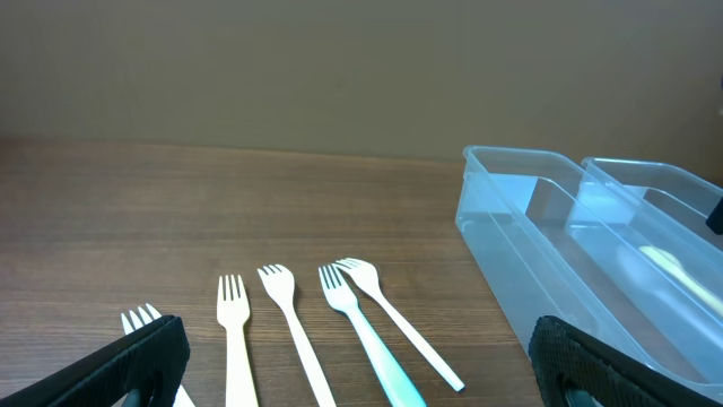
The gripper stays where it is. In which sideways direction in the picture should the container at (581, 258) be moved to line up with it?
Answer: left
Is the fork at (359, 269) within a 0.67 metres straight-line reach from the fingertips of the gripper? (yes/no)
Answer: yes
